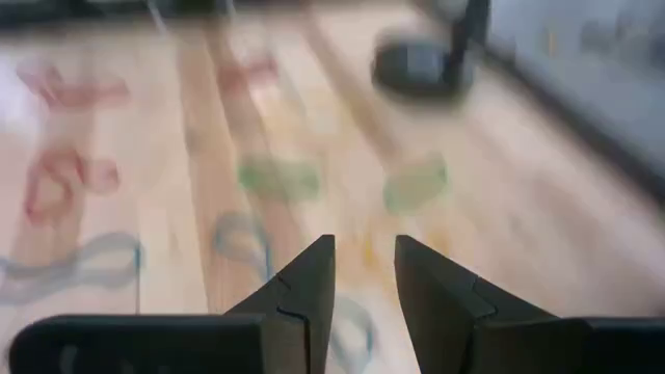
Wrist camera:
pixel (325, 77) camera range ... 43 centimeters.
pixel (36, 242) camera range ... 26 centimeters.
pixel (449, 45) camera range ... 43 centimeters.
